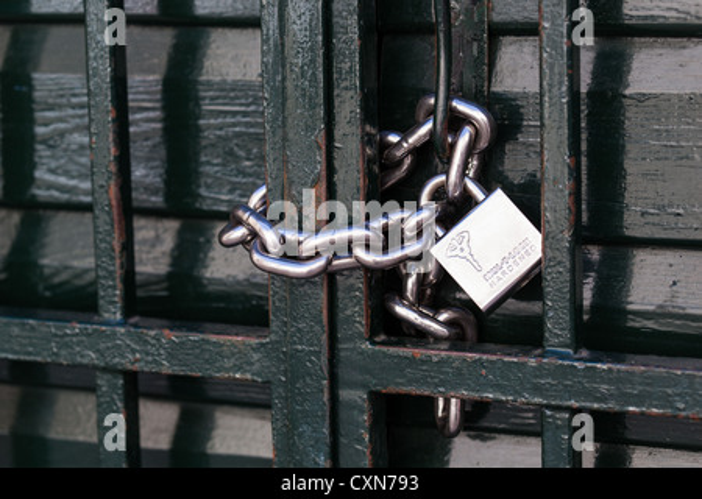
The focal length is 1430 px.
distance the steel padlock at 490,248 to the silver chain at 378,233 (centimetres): 7
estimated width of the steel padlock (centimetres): 7
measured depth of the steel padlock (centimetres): 90
